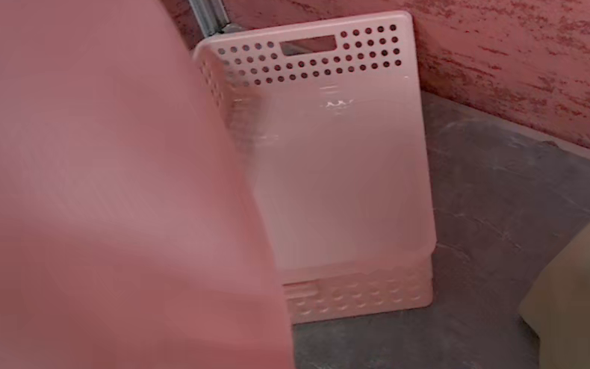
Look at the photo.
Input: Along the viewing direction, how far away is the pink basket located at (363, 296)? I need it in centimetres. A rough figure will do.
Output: Around 40 centimetres.
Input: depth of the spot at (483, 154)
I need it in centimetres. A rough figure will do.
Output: Around 50 centimetres.
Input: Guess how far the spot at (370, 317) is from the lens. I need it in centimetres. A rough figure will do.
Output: Around 42 centimetres.
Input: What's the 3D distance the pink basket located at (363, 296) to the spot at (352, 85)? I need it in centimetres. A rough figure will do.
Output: Around 30 centimetres.
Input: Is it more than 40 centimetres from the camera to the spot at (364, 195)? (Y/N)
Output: Y.
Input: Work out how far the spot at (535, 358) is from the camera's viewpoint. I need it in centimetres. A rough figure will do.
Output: Around 35 centimetres.
